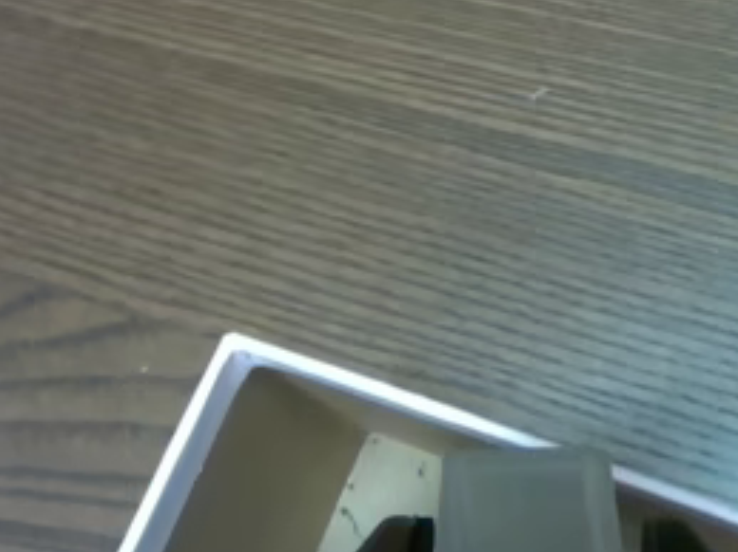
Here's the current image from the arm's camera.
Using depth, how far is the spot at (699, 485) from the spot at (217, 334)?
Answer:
That's roughly 0.149m.
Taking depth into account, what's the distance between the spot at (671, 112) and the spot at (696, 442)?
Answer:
0.104m or so.
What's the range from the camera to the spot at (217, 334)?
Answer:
Around 0.293m.
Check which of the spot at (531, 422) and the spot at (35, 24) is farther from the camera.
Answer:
The spot at (35, 24) lies farther out.
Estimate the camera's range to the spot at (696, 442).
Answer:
The camera is 0.247m from the spot at (696, 442).
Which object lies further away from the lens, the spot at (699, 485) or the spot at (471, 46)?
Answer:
the spot at (471, 46)
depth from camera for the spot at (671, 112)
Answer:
Somewhere near 0.280m.
